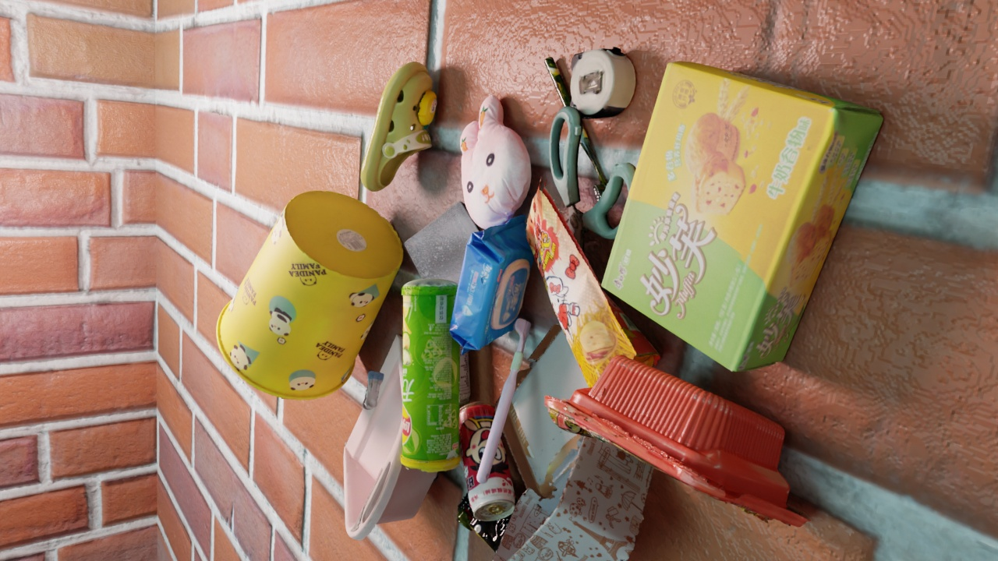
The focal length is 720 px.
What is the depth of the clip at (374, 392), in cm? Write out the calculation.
Opposite edges: (376, 371), (369, 409)
Real size across the view ~ 5.7 cm
Size in the image = sqrt((376 - 369)**2 + (409 - 371)**2) = 39 px
Distance = focal length * real size / size in the image = 720 * 5.7 / 39 = 105.2 cm
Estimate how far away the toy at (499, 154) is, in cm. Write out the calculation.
Opposite edges: (493, 94), (496, 225)
Real size across the view ~ 15.6 cm
Size in the image = sqrt((496 - 493)**2 + (225 - 94)**2) = 131 px
Distance = focal length * real size / size in the image = 720 * 15.6 / 131 = 85.7 cm
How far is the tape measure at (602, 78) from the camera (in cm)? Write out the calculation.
Opposite edges: (602, 48), (602, 117)
Real size across the view ~ 6.9 cm
Size in the image = 117 - 48 = 69 px
Distance = focal length * real size / size in the image = 720 * 6.9 / 69 = 72.0 cm
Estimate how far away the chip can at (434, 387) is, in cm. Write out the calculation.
Opposite edges: (430, 279), (430, 473)
Real size across the view ~ 23.0 cm
Size in the image = 473 - 279 = 194 px
Distance = focal length * real size / size in the image = 720 * 23.0 / 194 = 85.4 cm
